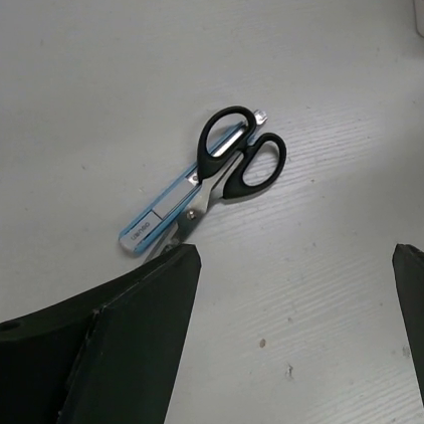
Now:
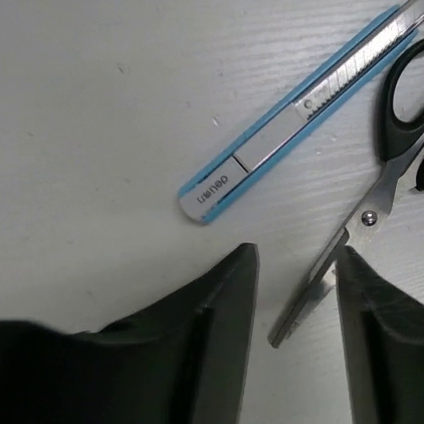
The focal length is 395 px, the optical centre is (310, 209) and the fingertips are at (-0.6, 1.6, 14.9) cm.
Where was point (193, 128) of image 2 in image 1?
[128, 196]
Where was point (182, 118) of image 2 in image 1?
[121, 191]
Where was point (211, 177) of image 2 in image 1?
[139, 224]
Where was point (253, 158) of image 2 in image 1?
[164, 210]
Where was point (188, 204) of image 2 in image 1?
[125, 241]
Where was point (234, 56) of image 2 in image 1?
[152, 154]
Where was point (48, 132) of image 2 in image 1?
[38, 207]
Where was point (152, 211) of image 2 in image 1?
[102, 249]
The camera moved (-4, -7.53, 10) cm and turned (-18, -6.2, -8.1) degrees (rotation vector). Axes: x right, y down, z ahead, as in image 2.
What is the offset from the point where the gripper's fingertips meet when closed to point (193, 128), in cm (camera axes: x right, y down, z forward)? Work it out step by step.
In image 1: (128, 196)
Lens distortion: small
Without the rotation = (128, 196) rotated by (18, 6.2, 8.1) degrees = (179, 46)
Parallax in y = 46 - 128 = -82 px
Pixels from centre = 46 - 209 = -163 px
Depth = (focal length * move down - pixels from centre * move ahead) / parallax = (395 * (-7.53) - (-163) * 10) / (-82) = (-2974.35 - (-1630)) / (-82) = -1344.35 / (-82) = 16.4 cm
Right of the camera = (x - centre x) * depth / focal length = (193 - 310) * 16.4 / 395 = -4.9 cm
Down from the camera = (y - centre y) * depth / focal length = (128 - 209) * 16.4 / 395 = -3.4 cm
From the fingertips = (right, down, depth) - fingertips = (-4.9, -3.4, 16.4) - (-0.6, 1.6, 14.9) = (-4.3, -5.0, 1.5) cm
Between the fingers? no
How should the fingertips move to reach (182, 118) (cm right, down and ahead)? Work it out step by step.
In image 1: (121, 191)
Lens distortion: small
Without the rotation = (121, 191) rotated by (18, 6.2, 8.1) degrees = (173, 39)
Parallax in y = 39 - 118 = -79 px
Pixels from centre = 39 - 209 = -170 px
Depth = (focal length * move down - pixels from centre * move ahead) / parallax = (395 * (-7.53) - (-170) * 10) / (-79) = (-2974.35 - (-1700)) / (-79) = -1274.35 / (-79) = 16.1 cm
Right of the camera = (x - centre x) * depth / focal length = (182 - 310) * 16.1 / 395 = -5.2 cm
Down from the camera = (y - centre y) * depth / focal length = (118 - 209) * 16.1 / 395 = -3.7 cm
From the fingertips = (right, down, depth) - fingertips = (-5.2, -3.7, 16.1) - (-0.6, 1.6, 14.9) = (-4.6, -5.3, 1.2) cm
Between the fingers? no
